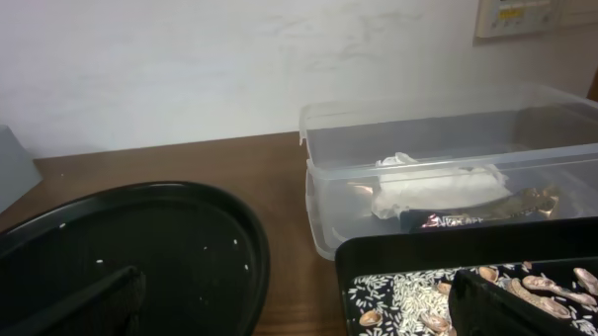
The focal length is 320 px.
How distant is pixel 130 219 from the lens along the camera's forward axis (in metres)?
0.41

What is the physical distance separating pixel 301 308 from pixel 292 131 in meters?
0.39

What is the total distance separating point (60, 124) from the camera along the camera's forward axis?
0.60 metres

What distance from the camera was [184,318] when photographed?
280mm

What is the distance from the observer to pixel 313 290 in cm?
29.8

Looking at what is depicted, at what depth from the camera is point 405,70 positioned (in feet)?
1.86

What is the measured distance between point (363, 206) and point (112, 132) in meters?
0.54

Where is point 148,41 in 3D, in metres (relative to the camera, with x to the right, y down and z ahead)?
(-0.251, -0.213, 0.531)

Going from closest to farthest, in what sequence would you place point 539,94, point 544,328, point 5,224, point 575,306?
1. point 544,328
2. point 575,306
3. point 539,94
4. point 5,224

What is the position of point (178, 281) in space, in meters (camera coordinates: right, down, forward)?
(-0.120, 0.113, 0.319)

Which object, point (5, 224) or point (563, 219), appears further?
point (5, 224)

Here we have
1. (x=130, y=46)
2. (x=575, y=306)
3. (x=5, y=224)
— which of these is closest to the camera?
(x=575, y=306)

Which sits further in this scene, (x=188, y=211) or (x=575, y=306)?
(x=188, y=211)

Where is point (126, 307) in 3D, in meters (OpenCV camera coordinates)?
(-0.046, 0.037, 0.084)

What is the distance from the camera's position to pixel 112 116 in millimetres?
595

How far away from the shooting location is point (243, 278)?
0.31 m

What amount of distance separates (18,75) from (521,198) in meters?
0.77

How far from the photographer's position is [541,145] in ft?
1.40

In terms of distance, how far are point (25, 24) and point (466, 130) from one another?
0.72 m

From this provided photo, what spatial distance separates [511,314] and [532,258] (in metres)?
0.29

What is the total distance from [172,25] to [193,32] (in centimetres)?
3.4

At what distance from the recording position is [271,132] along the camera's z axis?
2.046ft

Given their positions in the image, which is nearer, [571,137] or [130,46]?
[571,137]
